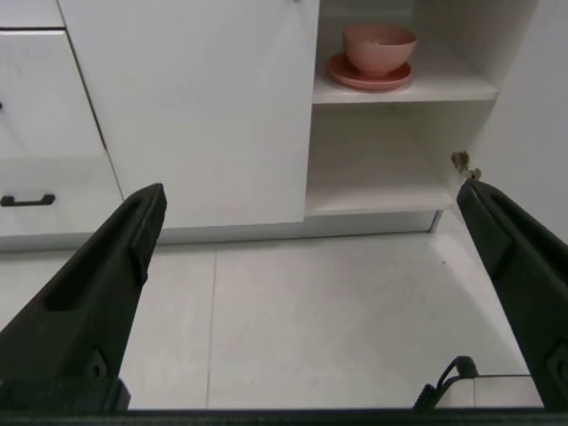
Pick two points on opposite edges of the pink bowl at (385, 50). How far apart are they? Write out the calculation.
Actual size ≈ 12.8 cm
Edge pixels: (346, 50), (413, 50)
Apparent size = 413 - 346 = 67 px
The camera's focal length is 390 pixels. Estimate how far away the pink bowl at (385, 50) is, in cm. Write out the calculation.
Distance from the camera = focal length × actual size / apparent size = 390 × 12.8 / 67 = 74.5 cm
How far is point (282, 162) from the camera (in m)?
0.80
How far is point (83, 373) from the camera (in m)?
0.07
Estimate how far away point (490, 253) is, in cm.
10.9
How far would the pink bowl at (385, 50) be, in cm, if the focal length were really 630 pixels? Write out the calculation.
Distance from the camera = focal length × actual size / apparent size = 630 × 12.8 / 67 = 120.4 cm
